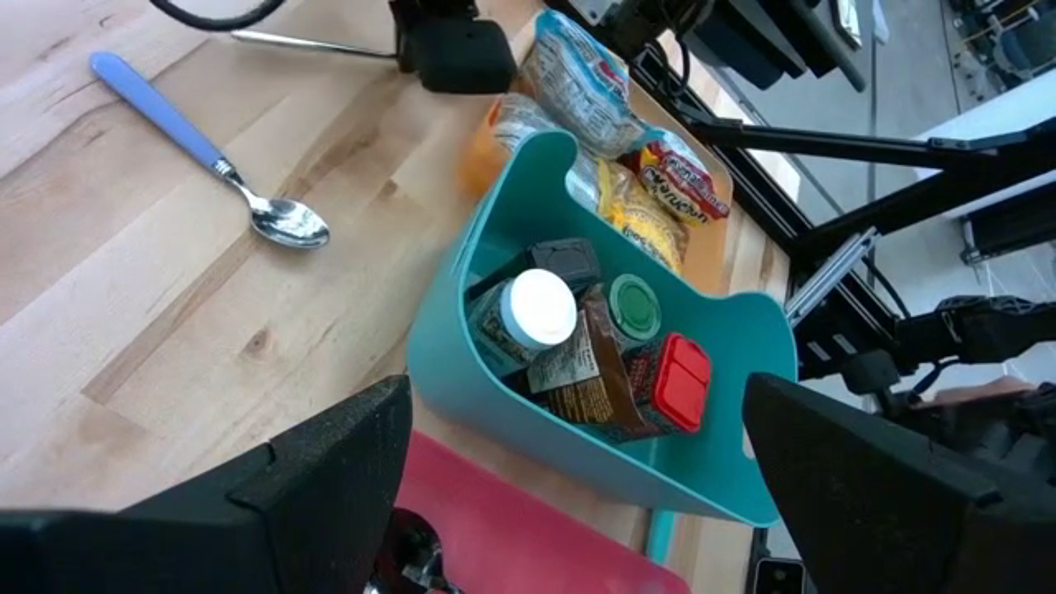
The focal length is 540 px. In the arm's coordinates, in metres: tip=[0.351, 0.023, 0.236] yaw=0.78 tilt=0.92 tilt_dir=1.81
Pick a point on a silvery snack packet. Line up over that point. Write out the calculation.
Silvery snack packet: pixel (581, 86)
Going straight down, the gripper lands at: (304, 480)
Offset right in the picture ≈ 0.145 m
Offset up in the picture ≈ 0.301 m
Picture right, in the arm's axes = (cos(yaw), sin(yaw)) = (cos(0.78), sin(0.78)) = (0.711, 0.703)
Picture up, in the arm's axes = (-sin(yaw), cos(yaw)) = (-0.703, 0.711)
Move = offset right × picture right + offset up × picture up = 0.145 × (0.711, 0.703) + 0.301 × (-0.703, 0.711) = (-0.109, 0.316) m
Target = tip + move = (0.351, 0.023) + (-0.109, 0.316) = (0.242, 0.339) m
Length of the move = √((-0.109)² + 0.316²) = 0.334 m
Already lined up (within 0.02 m)? 0.334 ≥ 0.02, so no
